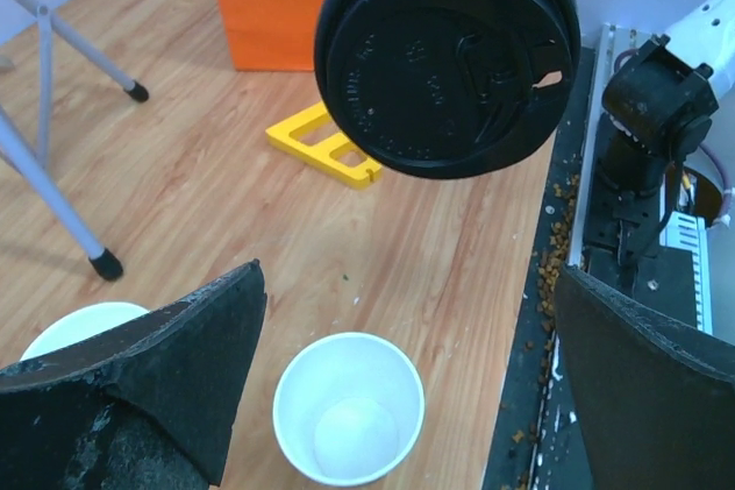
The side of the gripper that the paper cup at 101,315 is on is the left.
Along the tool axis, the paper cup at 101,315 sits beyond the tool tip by 0.07 meters.
